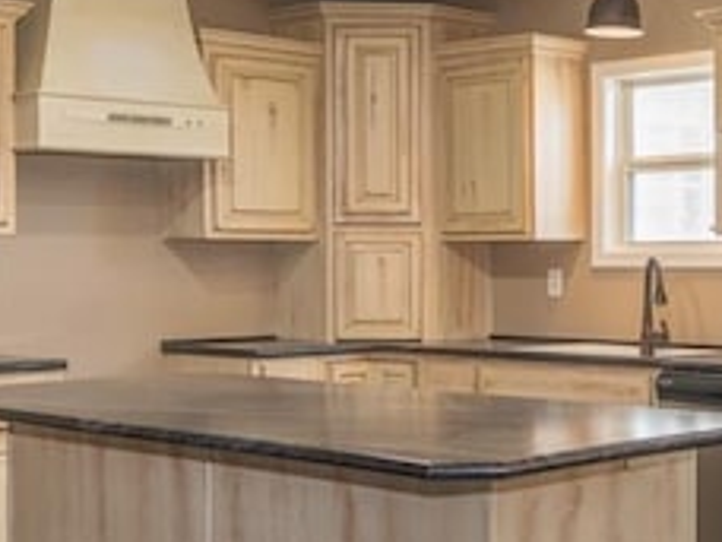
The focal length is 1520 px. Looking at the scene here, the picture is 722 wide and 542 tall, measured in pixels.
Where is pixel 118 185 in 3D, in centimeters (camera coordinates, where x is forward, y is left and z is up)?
(636, 97, 34)

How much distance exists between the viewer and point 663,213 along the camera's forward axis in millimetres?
6236

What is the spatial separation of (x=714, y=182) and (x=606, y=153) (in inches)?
23.4

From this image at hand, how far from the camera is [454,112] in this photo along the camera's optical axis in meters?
6.57

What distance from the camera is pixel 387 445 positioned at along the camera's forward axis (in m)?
2.90

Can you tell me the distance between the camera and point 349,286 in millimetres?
6517

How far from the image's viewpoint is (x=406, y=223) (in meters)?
6.56

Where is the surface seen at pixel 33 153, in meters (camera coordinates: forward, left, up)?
(5.88, 1.21, 0.43)

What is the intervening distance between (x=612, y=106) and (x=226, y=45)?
5.31 feet

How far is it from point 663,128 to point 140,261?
223 centimetres

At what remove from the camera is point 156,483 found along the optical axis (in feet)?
11.8

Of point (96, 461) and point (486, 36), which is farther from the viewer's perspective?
point (486, 36)

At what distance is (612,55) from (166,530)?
3478 mm

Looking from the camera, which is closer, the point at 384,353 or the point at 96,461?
the point at 96,461

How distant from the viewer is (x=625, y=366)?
5353 millimetres

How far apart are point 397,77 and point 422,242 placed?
0.71 meters

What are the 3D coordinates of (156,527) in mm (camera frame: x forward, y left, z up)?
(3608, 472, -601)

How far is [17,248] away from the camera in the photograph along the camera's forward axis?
238 inches

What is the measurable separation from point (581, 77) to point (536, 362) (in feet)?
4.64

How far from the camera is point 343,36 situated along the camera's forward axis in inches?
257
